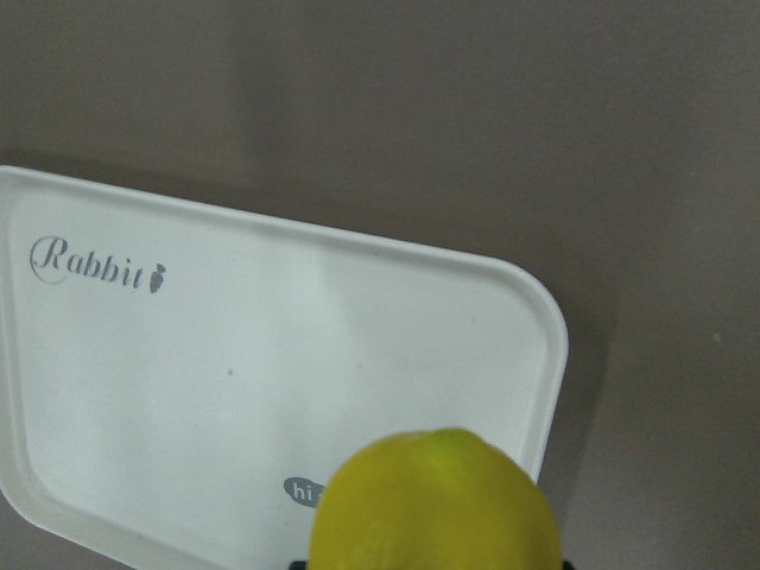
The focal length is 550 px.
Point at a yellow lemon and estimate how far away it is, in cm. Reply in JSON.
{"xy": [423, 499], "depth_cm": 12.2}
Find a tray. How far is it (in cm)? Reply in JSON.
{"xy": [202, 355], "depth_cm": 27.9}
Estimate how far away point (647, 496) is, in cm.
22.7
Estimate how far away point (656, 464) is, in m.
0.223
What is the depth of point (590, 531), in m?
0.239
